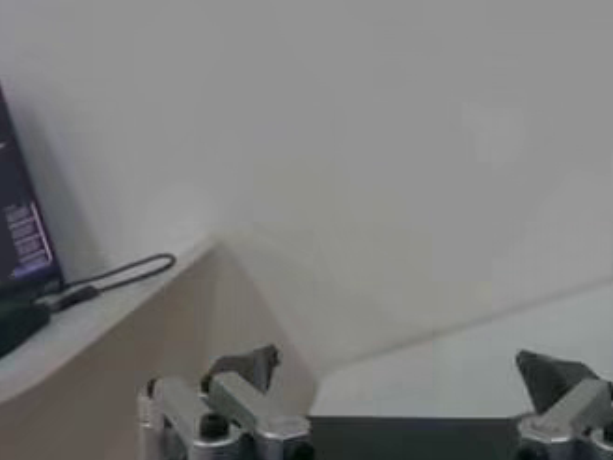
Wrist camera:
Q: Tell me how far into the scene point (27, 289) sits, measured from the camera. Use m. Digits only.
A: 0.771
Q: Is point (571, 60) nearer to the camera than point (228, 291), or the other way round?
A: point (571, 60)
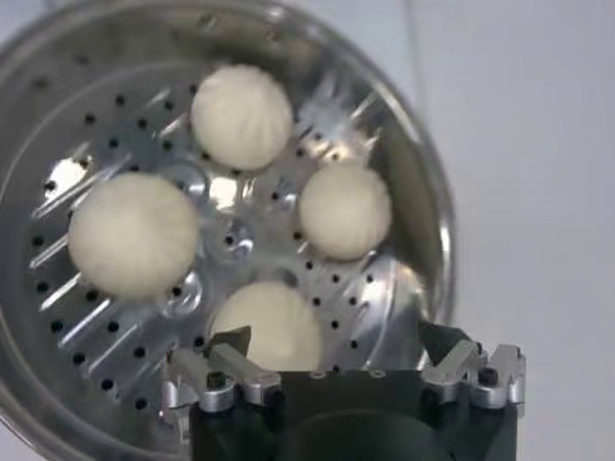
Q: Tell me how far into the scene point (289, 229) sits, measured from the camera. Use m. Digits only.
A: 0.321
Q: Is point (505, 167) nearer to the camera than point (120, 40), or the other way round?
A: point (120, 40)
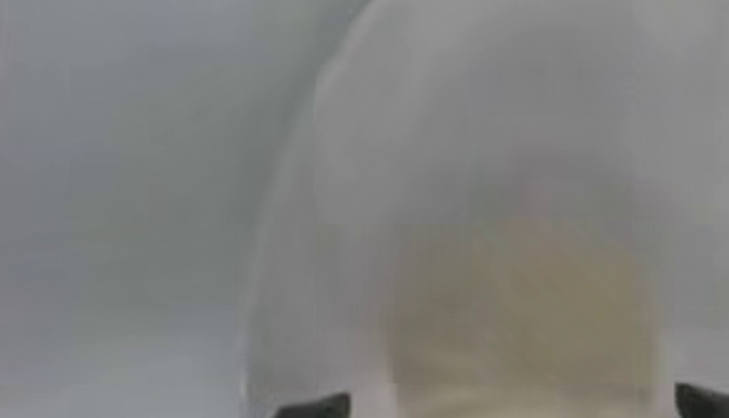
Q: Tell me how far into the scene point (230, 170) sits, measured from the camera. Use m. Digits only.
A: 0.247
